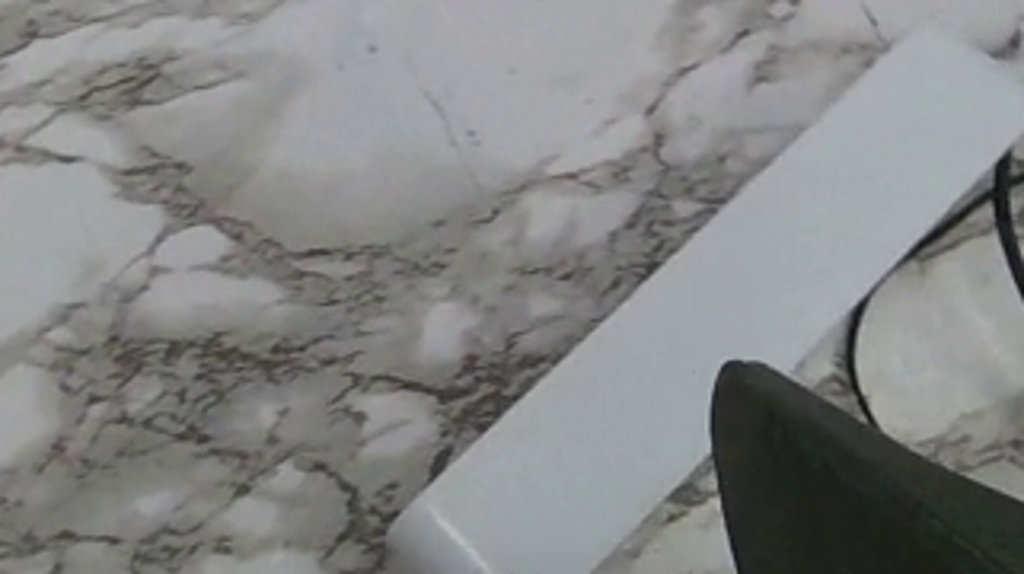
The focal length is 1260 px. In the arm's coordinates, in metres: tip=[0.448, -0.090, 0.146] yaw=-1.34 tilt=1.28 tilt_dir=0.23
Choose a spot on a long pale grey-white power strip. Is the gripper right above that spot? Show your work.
Long pale grey-white power strip: at (518, 521)
Going straight down, the gripper lands at: (365, 557)
Gap right in the image ≈ 0.027 m
Gap up in the image ≈ -0.001 m
Image right, in the arm's axes = (cos(yaw), sin(yaw)) = (cos(-1.34), sin(-1.34)) = (0.229, -0.973)
Image up, in the arm's axes = (-sin(yaw), cos(yaw)) = (0.973, 0.229)
Move = gap right × image right + gap up × image up = 0.027 × (0.229, -0.973) + (-0.001) × (0.973, 0.229) = (0.005, -0.026) m
Goal = tip + move = (0.448, -0.090) + (0.005, -0.026) = (0.453, -0.116) m
Length of the move = √(0.005² + (-0.026)²) = 0.026 m
Lined up (within 0.02 m)? 0.026 ≥ 0.02, so no
